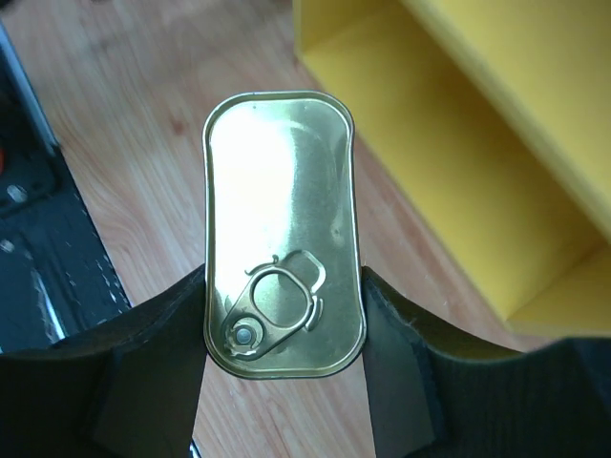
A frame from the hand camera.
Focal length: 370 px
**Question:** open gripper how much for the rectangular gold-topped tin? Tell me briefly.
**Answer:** 0.051 m or so.

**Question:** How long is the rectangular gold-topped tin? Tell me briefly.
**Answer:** Probably 0.098 m.

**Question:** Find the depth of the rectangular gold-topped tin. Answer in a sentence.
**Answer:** I'd say 0.119 m.

